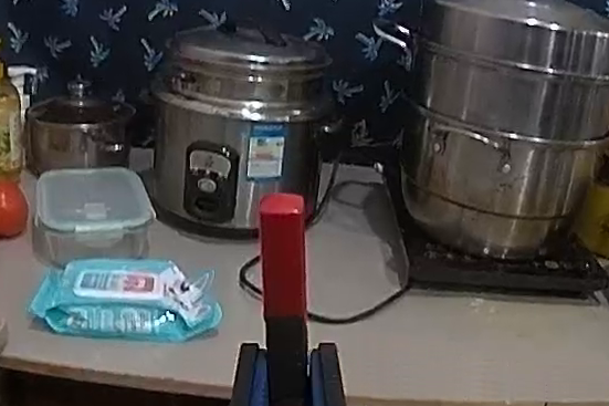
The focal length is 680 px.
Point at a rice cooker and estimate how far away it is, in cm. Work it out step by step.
Location: (241, 143)
Endpoints: (156, 125), (319, 137)
Size in pixels = sqrt((319 - 156)^2 + (137 - 125)^2) = 163 px
Actual size ≈ 22.0 cm
Depth = focal length * actual size / size in pixels = 680 * 22.0 / 163 = 91.8 cm
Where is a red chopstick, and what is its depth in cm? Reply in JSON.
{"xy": [282, 264], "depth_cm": 10.6}
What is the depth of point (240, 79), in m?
0.864
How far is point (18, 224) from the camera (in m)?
0.863
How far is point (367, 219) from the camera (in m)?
1.042
